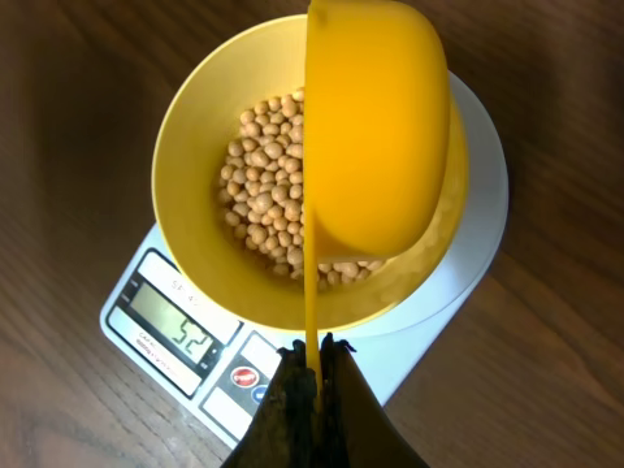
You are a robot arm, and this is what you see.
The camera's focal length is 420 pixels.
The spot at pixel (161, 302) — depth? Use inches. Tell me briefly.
The distance between the lens and the spot at pixel (161, 302) is 9.1 inches.
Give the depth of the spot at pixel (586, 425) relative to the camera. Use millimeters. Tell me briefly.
Measured from the camera, the spot at pixel (586, 425) is 213 millimeters away.
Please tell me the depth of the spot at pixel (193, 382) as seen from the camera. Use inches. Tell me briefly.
From the viewpoint of this photo, the spot at pixel (193, 382) is 9.0 inches away.
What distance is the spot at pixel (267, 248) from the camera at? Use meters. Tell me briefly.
The estimated depth of the spot at pixel (267, 248) from the camera is 0.192 meters.
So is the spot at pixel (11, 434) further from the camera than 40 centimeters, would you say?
No.
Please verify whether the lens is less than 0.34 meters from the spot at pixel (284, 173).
Yes.
